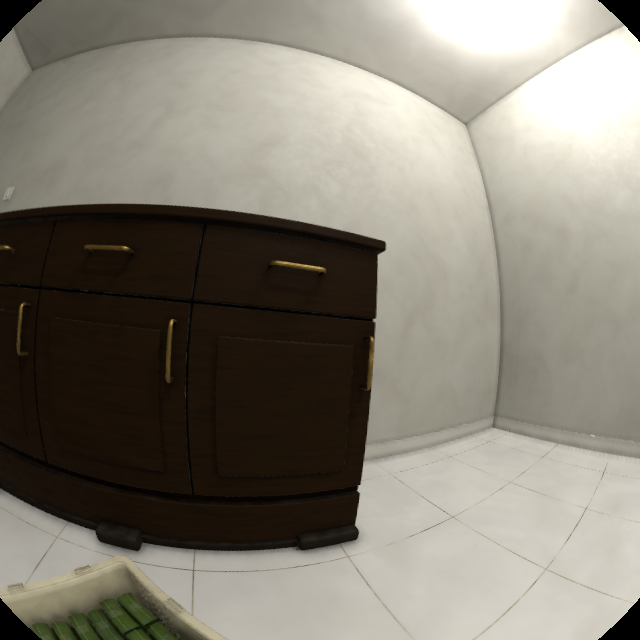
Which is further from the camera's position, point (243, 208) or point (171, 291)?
point (243, 208)

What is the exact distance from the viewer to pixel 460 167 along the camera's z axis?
1.590 meters

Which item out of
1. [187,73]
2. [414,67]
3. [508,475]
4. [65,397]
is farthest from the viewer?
[414,67]

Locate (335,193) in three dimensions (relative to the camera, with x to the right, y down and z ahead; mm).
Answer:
(78, -636, 1177)

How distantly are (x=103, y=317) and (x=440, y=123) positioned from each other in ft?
8.471

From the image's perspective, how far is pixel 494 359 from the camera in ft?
5.012

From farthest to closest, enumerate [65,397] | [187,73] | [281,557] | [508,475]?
[187,73] → [508,475] → [281,557] → [65,397]

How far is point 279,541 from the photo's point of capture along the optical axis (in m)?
0.499

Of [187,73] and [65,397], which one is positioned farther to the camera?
[187,73]

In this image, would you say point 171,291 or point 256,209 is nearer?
point 171,291

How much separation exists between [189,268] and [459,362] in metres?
1.490

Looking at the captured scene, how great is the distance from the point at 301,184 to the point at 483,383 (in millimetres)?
1671

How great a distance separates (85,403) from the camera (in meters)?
0.380

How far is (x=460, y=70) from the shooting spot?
1.139 metres

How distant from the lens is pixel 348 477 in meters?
0.582

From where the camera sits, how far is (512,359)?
1443mm

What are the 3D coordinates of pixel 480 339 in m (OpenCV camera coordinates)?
(1.073, 0.130, 1.474)

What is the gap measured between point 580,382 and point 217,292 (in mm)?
1854

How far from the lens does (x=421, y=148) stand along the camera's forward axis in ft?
4.748

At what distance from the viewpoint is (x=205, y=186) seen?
966 mm

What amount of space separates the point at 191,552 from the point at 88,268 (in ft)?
2.437

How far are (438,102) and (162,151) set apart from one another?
2.321m

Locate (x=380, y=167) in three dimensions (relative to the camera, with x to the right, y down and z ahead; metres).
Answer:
(0.357, -0.899, 1.293)
